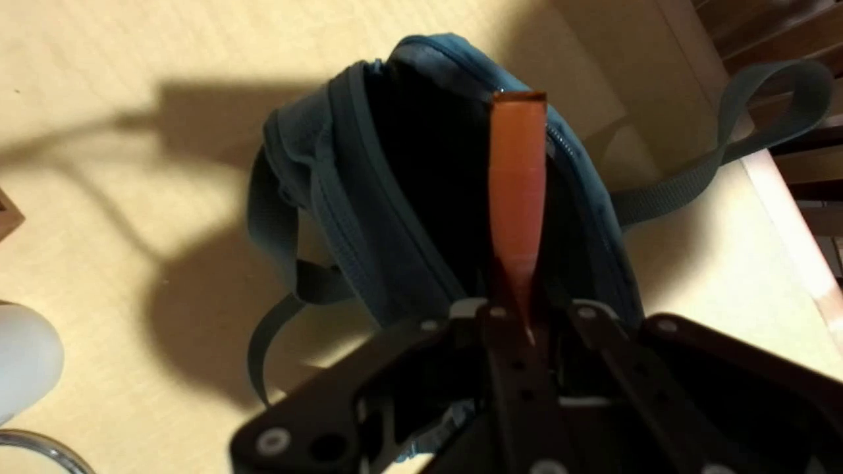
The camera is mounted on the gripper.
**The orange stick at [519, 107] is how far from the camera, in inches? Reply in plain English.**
In camera coordinates, the orange stick at [519, 107] has a depth of 5.6 inches.

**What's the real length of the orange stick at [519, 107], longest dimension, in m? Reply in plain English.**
Measured along its longest side, the orange stick at [519, 107] is about 0.064 metres.

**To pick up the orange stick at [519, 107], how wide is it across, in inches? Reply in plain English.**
Width-wise, the orange stick at [519, 107] comes in at 0.6 inches.

